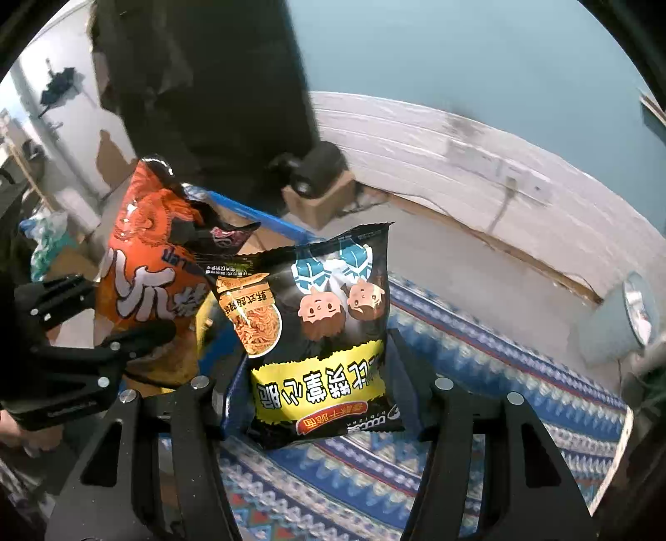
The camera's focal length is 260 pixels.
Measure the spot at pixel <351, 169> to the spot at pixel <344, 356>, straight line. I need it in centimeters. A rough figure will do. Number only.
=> 98
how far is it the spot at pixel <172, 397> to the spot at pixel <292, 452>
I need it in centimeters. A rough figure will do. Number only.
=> 25
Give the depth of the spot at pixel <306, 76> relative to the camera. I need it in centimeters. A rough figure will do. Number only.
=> 71
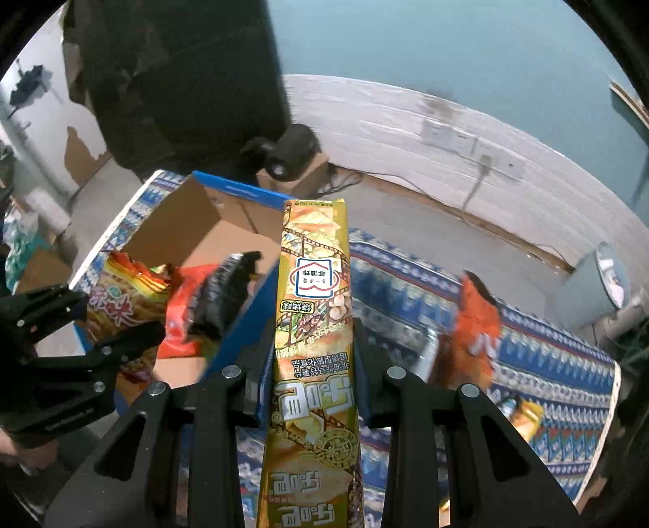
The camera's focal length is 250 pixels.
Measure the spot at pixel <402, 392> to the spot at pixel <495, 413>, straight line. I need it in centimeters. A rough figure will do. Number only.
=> 3
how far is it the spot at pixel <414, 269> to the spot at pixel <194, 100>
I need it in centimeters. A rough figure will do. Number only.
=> 66
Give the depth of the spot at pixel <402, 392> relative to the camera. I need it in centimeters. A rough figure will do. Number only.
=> 7
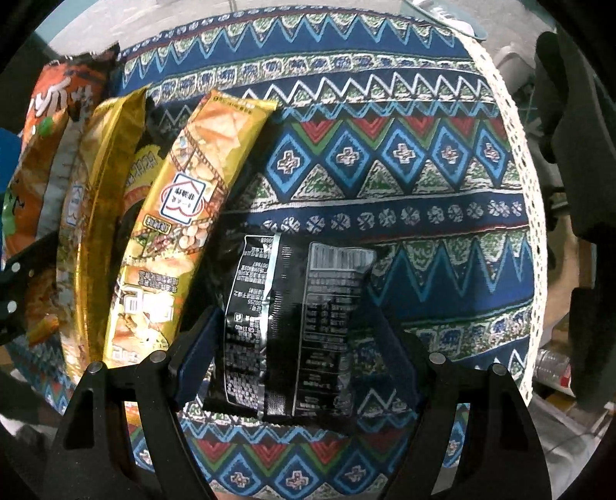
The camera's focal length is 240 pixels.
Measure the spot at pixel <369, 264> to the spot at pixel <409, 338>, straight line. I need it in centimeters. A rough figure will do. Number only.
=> 4
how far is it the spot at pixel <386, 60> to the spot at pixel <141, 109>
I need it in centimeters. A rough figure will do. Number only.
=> 18
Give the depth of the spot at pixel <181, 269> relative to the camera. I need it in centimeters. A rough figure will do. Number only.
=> 10
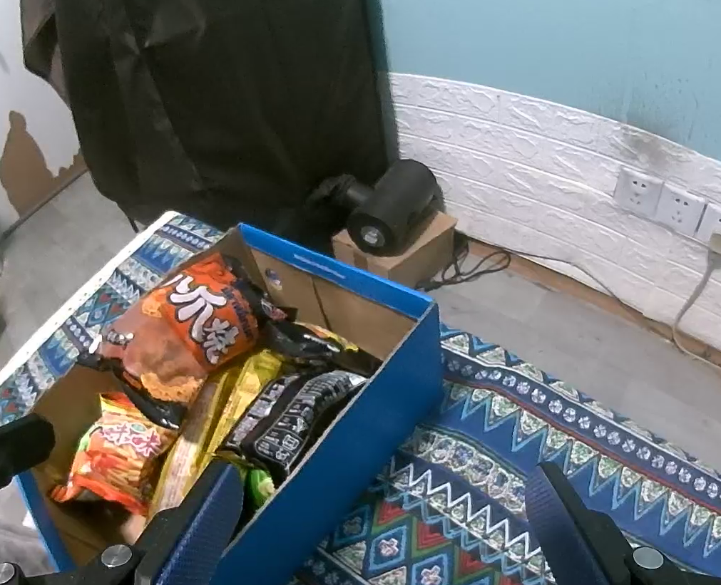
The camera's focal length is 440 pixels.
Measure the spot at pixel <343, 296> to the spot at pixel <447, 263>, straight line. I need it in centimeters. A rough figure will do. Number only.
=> 70
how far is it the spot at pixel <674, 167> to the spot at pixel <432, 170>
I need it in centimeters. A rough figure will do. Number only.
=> 53
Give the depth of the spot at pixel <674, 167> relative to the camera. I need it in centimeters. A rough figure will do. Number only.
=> 59
